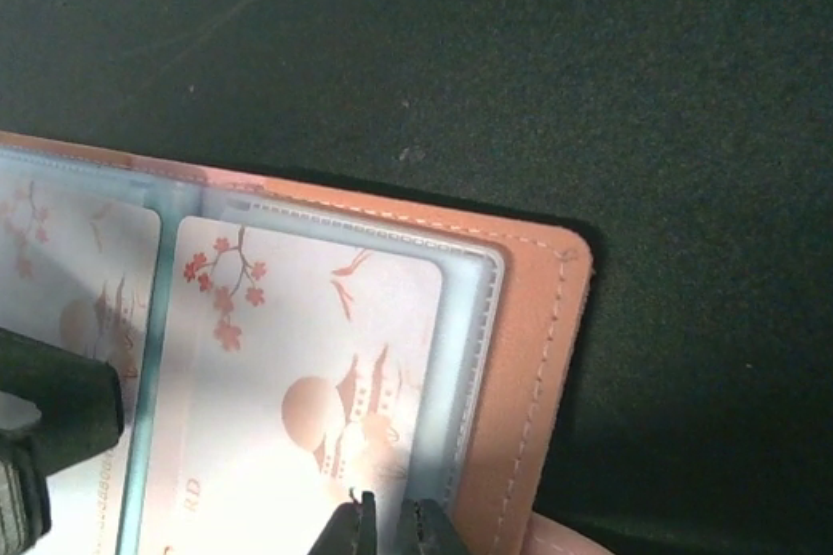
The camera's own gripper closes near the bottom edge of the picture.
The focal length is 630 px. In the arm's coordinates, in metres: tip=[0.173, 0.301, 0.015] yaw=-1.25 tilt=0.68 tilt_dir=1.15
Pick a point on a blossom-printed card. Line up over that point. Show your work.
Blossom-printed card: pixel (299, 395)
Where the gripper would land: (400, 528)
Error right in the image ≈ -0.019 m
Error up in the image ≈ 0.020 m
Image right, in the arm's axes = (cos(yaw), sin(yaw)) = (cos(-1.25), sin(-1.25)) = (0.315, -0.949)
Image up, in the arm's axes = (-sin(yaw), cos(yaw)) = (0.949, 0.315)
Move = error right × image right + error up × image up = -0.019 × (0.315, -0.949) + 0.020 × (0.949, 0.315) = (0.013, 0.024) m
New position = tip + move = (0.173, 0.301) + (0.013, 0.024) = (0.186, 0.325) m
Length of the move = √(0.013² + 0.024²) = 0.027 m
Already lined up (within 0.02 m)? 0.027 ≥ 0.02, so no
